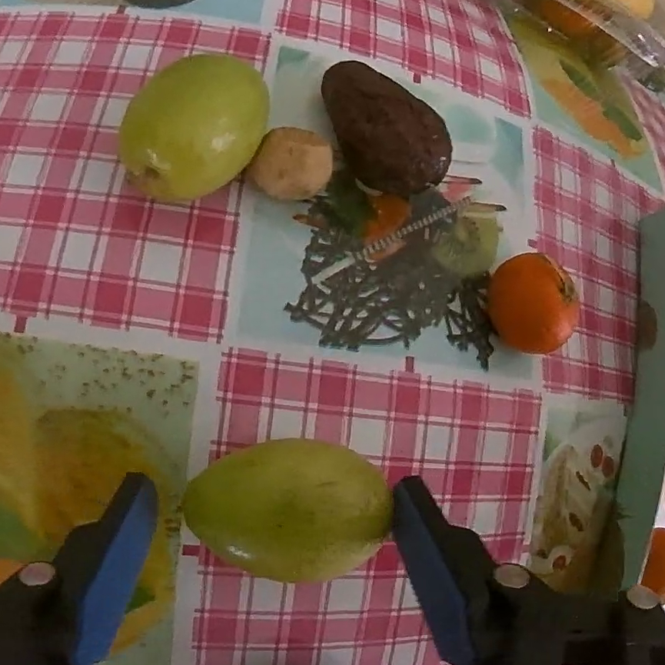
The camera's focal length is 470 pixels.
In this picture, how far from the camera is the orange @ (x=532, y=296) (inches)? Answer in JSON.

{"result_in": 5.5}

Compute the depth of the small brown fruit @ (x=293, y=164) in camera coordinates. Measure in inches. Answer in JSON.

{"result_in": 5.3}

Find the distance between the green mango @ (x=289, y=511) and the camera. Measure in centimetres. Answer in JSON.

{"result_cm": 10.7}

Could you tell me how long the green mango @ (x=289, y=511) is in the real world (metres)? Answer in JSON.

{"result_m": 0.054}

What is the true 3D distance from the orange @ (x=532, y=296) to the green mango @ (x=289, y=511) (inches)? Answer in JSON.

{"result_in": 4.2}

